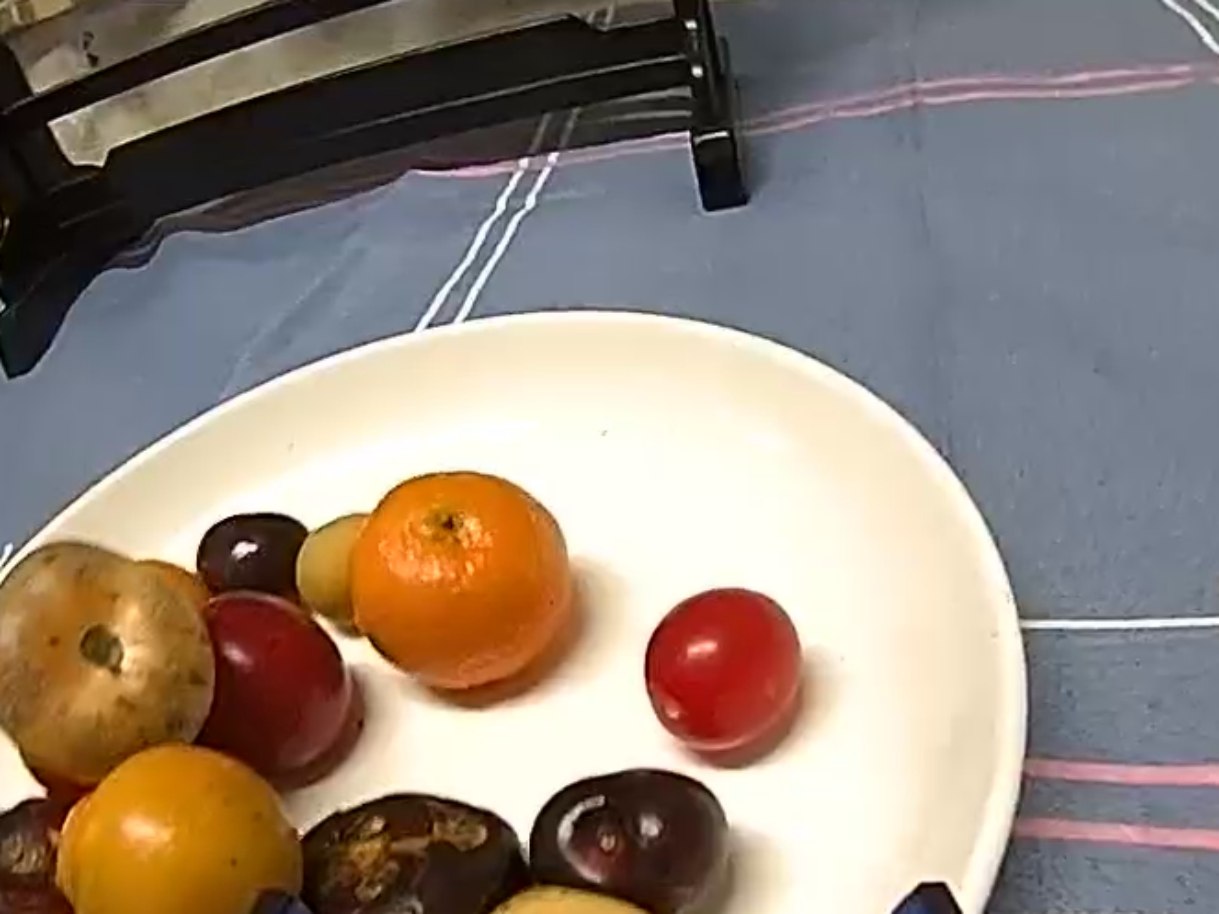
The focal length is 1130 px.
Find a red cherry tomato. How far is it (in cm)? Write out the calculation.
Location: (721, 668)
Opposite edges: (724, 589), (724, 765)
Apparent size = 765 - 589 = 176 px
Real size: about 3.2 cm
Depth = focal length * real size / apparent size = 1130 * 3.2 / 176 = 20.5 cm
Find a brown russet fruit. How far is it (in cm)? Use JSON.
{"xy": [91, 661], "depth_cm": 18.4}
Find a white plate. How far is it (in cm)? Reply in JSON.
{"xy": [955, 602], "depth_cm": 19.3}
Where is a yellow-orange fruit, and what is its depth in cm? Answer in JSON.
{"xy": [173, 876], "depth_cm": 15.7}
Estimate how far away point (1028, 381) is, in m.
0.273
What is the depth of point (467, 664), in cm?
22.3
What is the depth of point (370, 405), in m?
0.299
